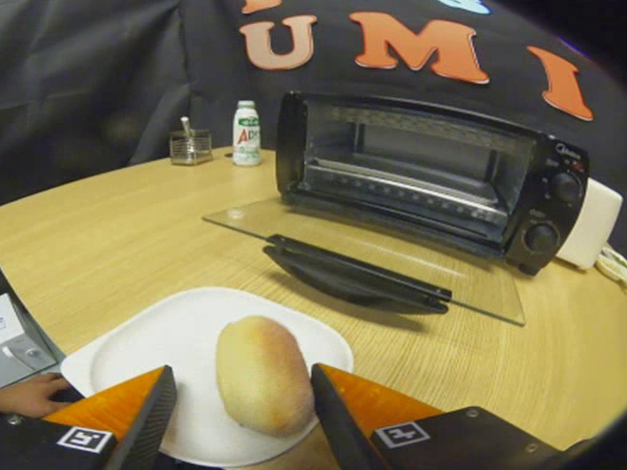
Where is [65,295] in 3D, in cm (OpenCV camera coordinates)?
(-23.1, 6.3, 21.5)

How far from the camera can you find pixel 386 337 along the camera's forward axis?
0.733 feet

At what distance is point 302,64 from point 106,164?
81.1 cm

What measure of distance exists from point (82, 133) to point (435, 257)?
111.9cm

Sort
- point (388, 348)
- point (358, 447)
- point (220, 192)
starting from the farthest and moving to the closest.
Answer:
point (220, 192) > point (388, 348) > point (358, 447)

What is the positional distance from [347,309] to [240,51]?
109.5 cm

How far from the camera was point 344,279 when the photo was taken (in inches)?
9.21

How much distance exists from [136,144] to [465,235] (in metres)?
1.154

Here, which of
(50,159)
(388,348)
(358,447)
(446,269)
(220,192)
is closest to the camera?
(358,447)

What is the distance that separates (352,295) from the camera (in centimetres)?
23.9

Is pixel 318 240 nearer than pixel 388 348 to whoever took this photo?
No

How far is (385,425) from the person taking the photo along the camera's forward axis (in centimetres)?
8.2

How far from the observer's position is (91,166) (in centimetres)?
87.3

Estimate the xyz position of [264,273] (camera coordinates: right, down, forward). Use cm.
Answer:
(-4.7, 4.2, 29.4)

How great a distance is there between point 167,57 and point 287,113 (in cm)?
96.9

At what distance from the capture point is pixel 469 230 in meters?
0.335

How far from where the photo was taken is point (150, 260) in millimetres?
293

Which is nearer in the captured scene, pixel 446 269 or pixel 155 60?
pixel 446 269

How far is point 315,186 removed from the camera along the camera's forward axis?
44.7 centimetres

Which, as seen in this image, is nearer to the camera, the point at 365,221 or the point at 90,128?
the point at 365,221

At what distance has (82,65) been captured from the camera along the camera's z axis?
2.181 feet

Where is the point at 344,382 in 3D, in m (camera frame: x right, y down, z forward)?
(0.017, 0.073, 0.121)

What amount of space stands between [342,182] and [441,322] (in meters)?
0.258
